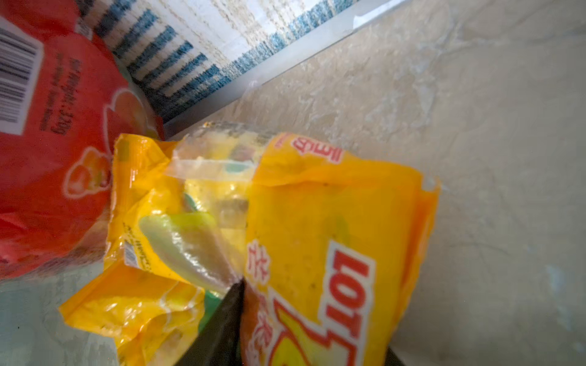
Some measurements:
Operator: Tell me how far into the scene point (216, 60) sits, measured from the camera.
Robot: It's roughly 7.0 inches from the lens.
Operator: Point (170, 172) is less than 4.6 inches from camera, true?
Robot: yes
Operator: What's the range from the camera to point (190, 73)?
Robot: About 7.4 inches from the camera.
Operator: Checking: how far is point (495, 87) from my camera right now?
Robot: It's 3.3 inches away.
